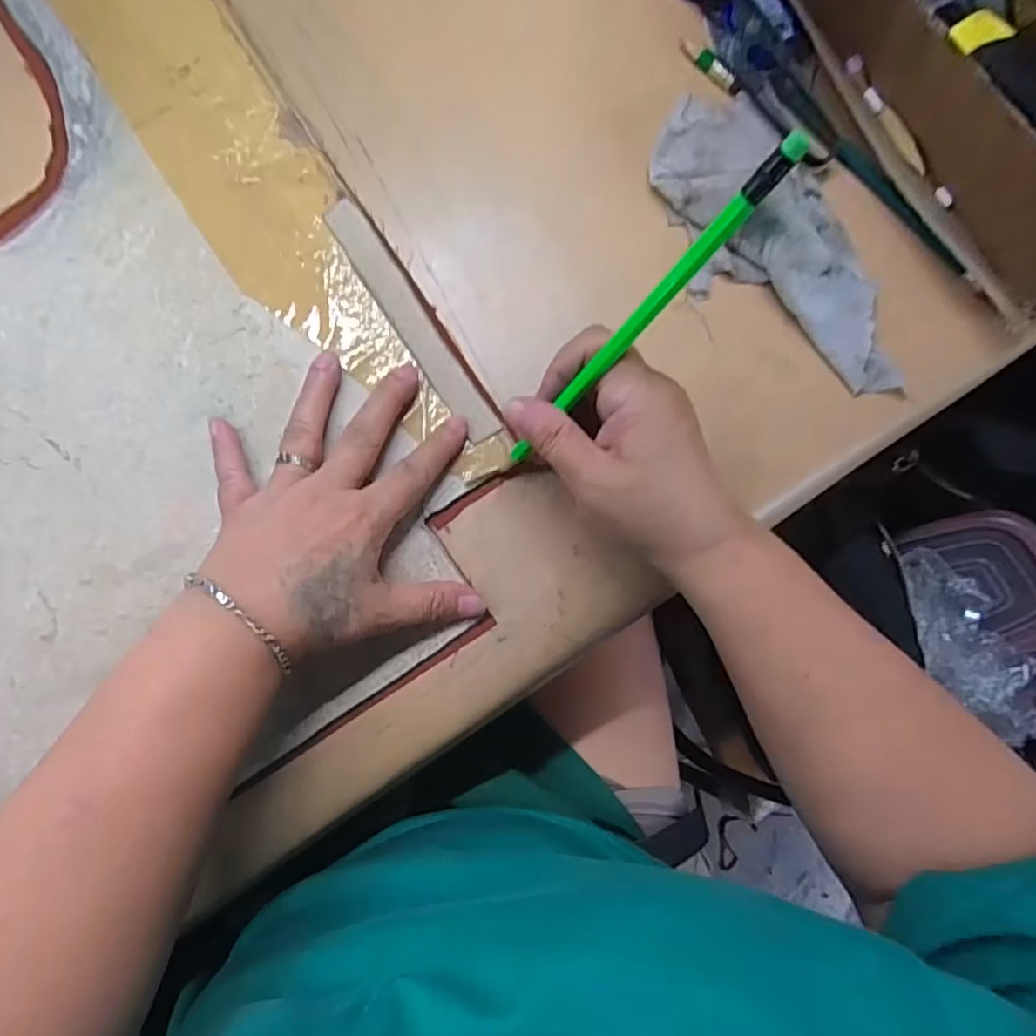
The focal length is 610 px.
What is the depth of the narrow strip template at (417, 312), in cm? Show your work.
Edge pixels: (334, 203), (492, 436)
Real size ~ 13.9 cm
Apparent size = sqrt((492 - 334)**2 + (436 - 203)**2) = 282 px
Distance from the camera = focal length * real size / apparent size = 610 * 13.9 / 282 = 30.1 cm
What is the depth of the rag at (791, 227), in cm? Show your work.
Edge pixels: (707, 98), (854, 395)
Real size ~ 16.7 cm
Apparent size = sqrt((854 - 707)**2 + (395 - 98)**2) = 331 px
Distance from the camera = focal length * real size / apparent size = 610 * 16.7 / 331 = 30.8 cm
